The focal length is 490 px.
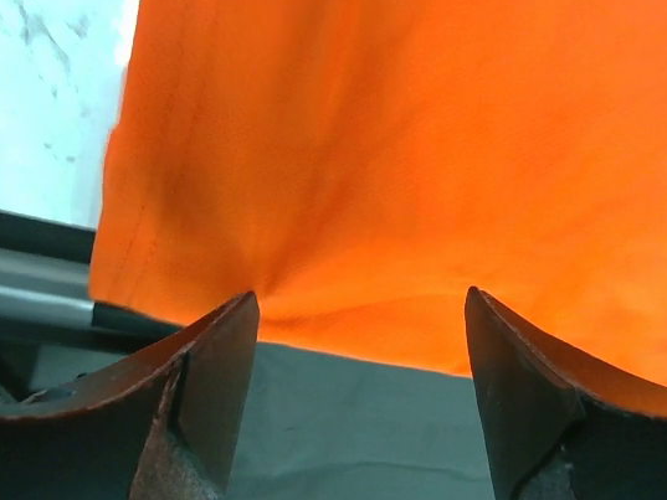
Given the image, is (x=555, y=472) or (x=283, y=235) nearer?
(x=555, y=472)

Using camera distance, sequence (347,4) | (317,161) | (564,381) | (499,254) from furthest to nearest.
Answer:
(499,254)
(317,161)
(347,4)
(564,381)

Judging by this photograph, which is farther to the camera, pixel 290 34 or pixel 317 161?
pixel 317 161

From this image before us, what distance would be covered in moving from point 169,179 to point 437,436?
6.93 inches

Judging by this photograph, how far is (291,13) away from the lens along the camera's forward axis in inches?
4.78

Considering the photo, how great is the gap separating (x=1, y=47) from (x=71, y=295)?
0.077 metres

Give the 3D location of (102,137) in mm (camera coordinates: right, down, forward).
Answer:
(-65, -32, 139)

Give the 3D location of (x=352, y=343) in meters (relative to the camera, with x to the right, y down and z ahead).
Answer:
(0.007, 0.035, 0.184)

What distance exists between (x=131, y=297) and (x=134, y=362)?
0.073 m

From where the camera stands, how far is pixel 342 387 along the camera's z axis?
0.208 meters

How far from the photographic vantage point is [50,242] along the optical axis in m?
0.156

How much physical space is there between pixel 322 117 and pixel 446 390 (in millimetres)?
140

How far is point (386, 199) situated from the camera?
15.5 centimetres

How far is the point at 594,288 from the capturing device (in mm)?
189

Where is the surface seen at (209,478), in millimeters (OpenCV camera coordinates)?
(-27, 50, 107)

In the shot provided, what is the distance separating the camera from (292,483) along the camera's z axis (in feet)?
0.785

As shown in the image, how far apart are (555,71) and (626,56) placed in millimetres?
24

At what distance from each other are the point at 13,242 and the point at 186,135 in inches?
2.67

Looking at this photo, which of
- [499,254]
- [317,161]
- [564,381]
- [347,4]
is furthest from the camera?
[499,254]

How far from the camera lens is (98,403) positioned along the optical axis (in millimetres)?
69

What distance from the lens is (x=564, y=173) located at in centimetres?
15.8

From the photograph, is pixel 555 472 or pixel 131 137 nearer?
pixel 555 472

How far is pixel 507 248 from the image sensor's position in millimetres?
171
